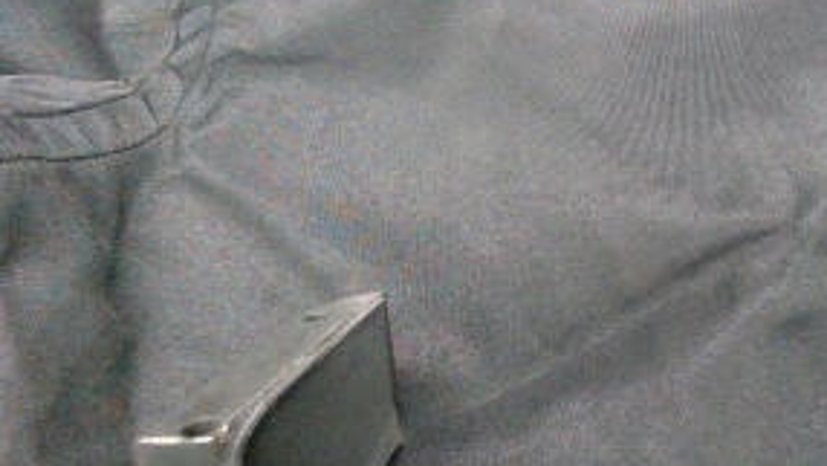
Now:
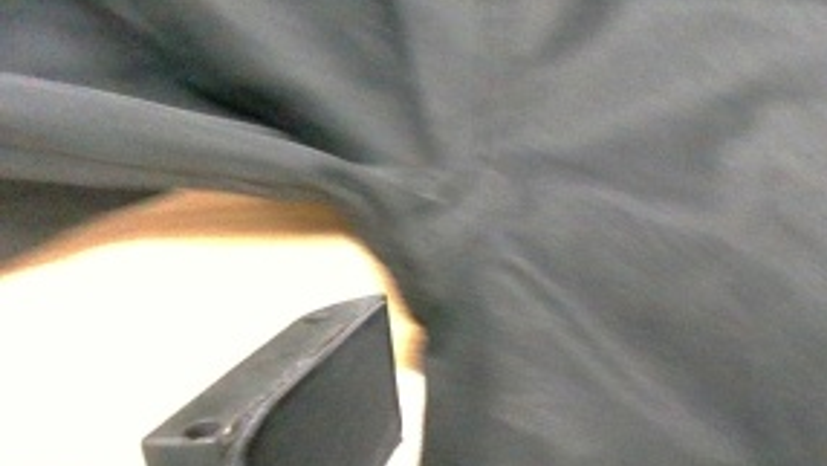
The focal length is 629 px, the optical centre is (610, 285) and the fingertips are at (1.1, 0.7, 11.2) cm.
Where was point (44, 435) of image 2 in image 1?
out of view
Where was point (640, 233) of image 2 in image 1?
[348, 121]
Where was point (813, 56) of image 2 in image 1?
out of view
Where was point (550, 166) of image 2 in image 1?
[244, 63]
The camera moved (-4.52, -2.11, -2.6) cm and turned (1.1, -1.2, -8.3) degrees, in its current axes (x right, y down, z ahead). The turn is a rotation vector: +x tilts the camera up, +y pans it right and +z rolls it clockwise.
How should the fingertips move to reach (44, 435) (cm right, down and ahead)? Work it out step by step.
In image 1: out of view, so can't triangulate
Depth by eye ≈ 12.1 cm
Right of the camera = (x - centre x) * depth / focal length = (44 - 610) * 12.1 / 629 = -10.9 cm
Down from the camera = (y - centre y) * depth / focal length = (435 - 285) * 12.1 / 629 = 2.9 cm
Offset = (right, down, depth) - fingertips = (-10.9, 2.9, 12.1) - (1.1, 0.7, 11.2) = (-12.0, 2.2, 0.9) cm
Is that point where the fingertips would close? no
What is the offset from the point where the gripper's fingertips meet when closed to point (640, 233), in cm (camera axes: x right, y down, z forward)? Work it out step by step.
In image 1: (348, 121)
Lens distortion: small
With the camera's turn undone = (348, 121) rotated by (-1.1, 1.2, 8.3) degrees = (390, 100)
Disparity in x = 390 - 640 = -250 px
Pixels from centre = 390 - 610 = -220 px
Depth = (focal length * move right - pixels from centre * move ahead) / disparity = (629 * (-4.52) - (-220) * (-2.6)) / (-250) = (-2843.08 - 572) / (-250) = -3415.08 / (-250) = 13.7 cm
Right of the camera = (x - centre x) * depth / focal length = (640 - 610) * 13.7 / 629 = 0.7 cm
Down from the camera = (y - centre y) * depth / focal length = (233 - 285) * 13.7 / 629 = -1.1 cm
Offset = (right, down, depth) - fingertips = (0.7, -1.1, 13.7) - (1.1, 0.7, 11.2) = (-0.4, -1.8, 2.5) cm
Is that point where the fingertips would close? no
